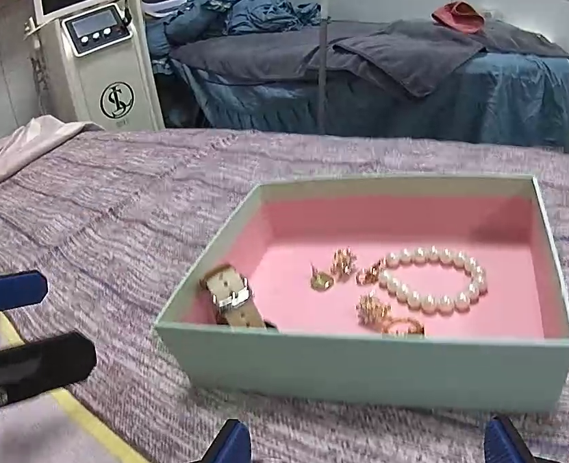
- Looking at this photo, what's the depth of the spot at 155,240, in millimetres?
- Around 375 millimetres.
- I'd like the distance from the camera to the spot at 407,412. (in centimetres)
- Around 17.7 centimetres.
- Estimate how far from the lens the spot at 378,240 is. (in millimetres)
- Around 296 millimetres.
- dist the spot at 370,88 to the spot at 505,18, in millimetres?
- Around 758 millimetres.
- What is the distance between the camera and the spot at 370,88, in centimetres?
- Around 85.4 centimetres.
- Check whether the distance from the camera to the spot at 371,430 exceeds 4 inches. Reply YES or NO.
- YES.
